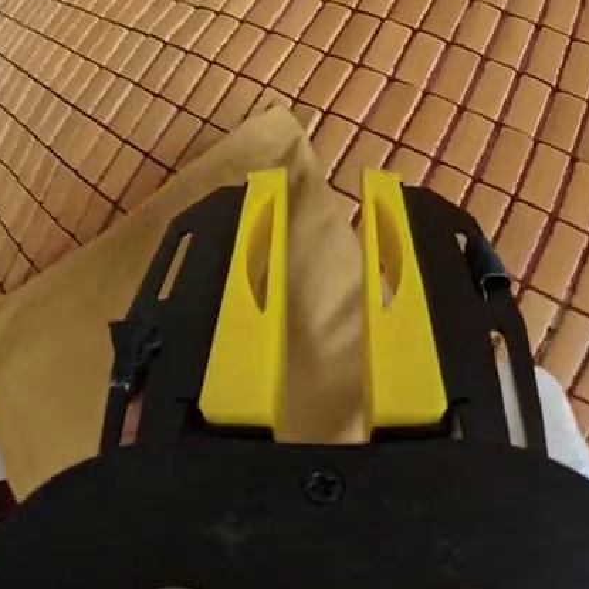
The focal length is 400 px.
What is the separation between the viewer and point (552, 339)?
183mm

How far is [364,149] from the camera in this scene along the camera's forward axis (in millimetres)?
209

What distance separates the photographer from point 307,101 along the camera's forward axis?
0.718 ft

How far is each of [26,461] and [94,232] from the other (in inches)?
7.65

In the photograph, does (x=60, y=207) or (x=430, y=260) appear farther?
(x=60, y=207)

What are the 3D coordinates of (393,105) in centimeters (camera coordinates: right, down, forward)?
(5.7, -10.6, 20.5)

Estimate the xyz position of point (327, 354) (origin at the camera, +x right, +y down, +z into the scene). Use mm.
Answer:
(16, 31, 210)

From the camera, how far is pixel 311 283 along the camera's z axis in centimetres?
21.1

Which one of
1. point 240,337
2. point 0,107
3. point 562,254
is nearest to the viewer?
point 240,337

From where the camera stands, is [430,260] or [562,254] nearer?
[430,260]

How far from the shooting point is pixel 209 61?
240mm

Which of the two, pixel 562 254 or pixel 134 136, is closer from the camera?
pixel 562 254

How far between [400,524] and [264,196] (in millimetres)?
80

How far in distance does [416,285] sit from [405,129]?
15.6 centimetres

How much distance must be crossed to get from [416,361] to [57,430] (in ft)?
0.938

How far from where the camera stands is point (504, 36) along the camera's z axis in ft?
0.611

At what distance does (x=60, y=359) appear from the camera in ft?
0.852

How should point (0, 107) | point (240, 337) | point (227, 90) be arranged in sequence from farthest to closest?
point (0, 107), point (227, 90), point (240, 337)

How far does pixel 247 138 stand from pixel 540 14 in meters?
0.208

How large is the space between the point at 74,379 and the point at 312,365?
0.543ft

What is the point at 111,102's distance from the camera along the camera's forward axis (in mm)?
258

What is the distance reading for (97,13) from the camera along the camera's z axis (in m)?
0.274

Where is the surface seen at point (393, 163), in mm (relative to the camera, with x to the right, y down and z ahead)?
(54, -70, 205)
